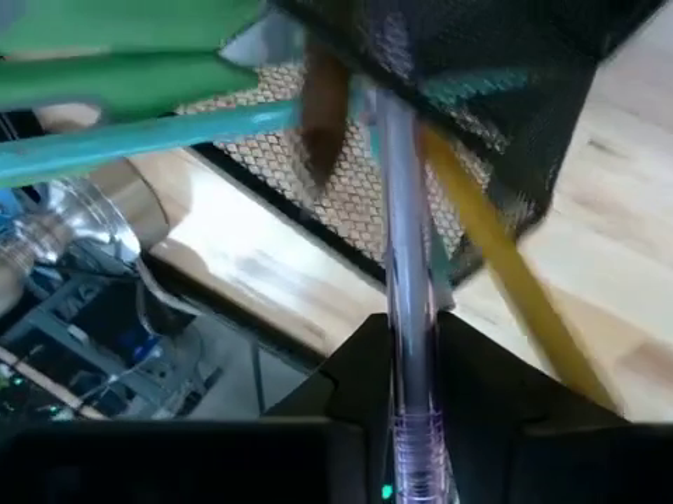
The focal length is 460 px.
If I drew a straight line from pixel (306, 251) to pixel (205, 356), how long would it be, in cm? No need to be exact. ~363 cm
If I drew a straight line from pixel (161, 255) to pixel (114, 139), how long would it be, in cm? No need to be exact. ~39 cm
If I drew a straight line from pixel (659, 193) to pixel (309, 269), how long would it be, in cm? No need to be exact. ~23 cm
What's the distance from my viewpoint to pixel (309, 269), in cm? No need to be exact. ~34 cm
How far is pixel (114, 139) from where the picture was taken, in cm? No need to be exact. ~10 cm
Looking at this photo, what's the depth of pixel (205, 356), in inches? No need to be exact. ~146 in
